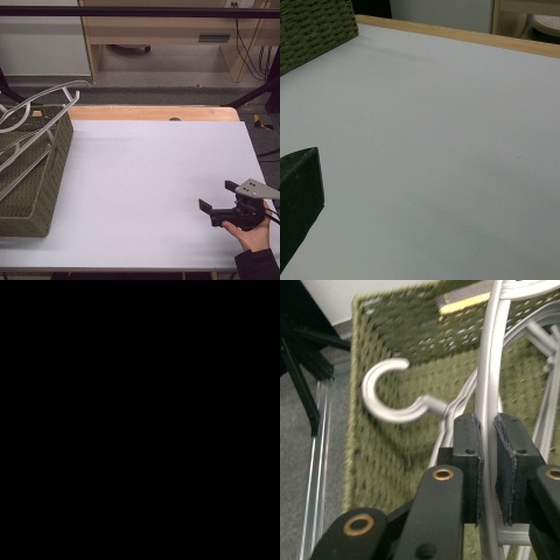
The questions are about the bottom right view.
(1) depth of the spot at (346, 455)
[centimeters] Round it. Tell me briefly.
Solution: The spot at (346, 455) appears at a camera distance of 19 cm.
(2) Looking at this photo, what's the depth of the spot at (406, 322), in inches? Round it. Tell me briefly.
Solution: Along the camera's viewing axis, the spot at (406, 322) is 13 in out.
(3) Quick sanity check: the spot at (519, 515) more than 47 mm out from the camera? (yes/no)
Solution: Yes
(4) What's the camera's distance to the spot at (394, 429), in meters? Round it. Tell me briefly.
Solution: The camera sees the spot at (394, 429) at a depth of 0.31 m.
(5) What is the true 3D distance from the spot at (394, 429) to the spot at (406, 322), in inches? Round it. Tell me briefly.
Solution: The spot at (394, 429) and the spot at (406, 322) sit about 5 in from each other.
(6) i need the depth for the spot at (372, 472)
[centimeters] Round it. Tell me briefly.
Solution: The spot at (372, 472) appears at a camera distance of 21 cm.
